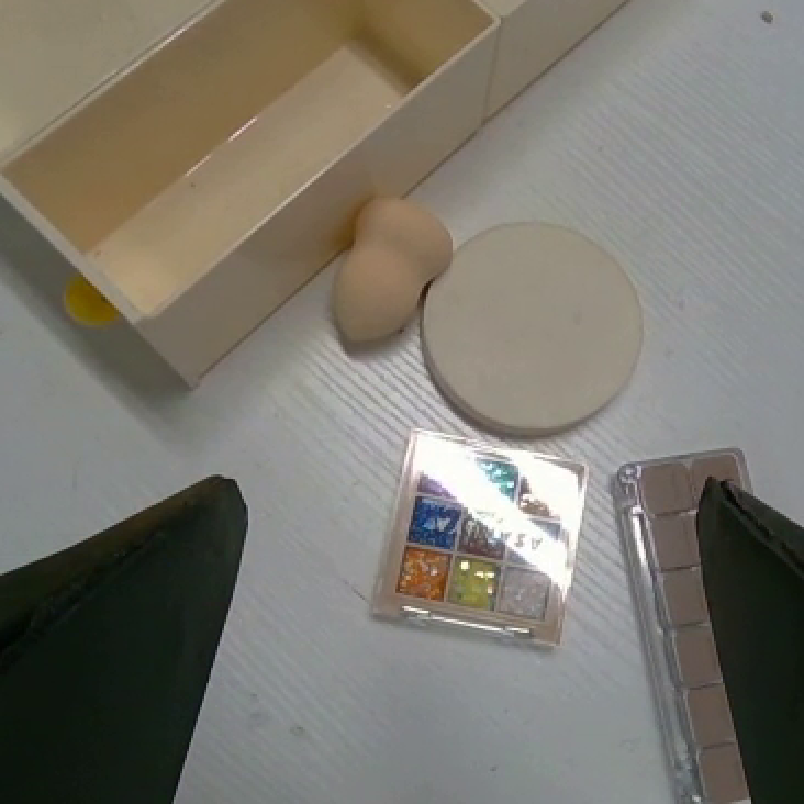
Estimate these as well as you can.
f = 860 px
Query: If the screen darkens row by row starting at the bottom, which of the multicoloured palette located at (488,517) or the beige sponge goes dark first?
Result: The multicoloured palette
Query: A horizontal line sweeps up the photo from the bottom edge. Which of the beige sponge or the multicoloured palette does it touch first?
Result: The multicoloured palette
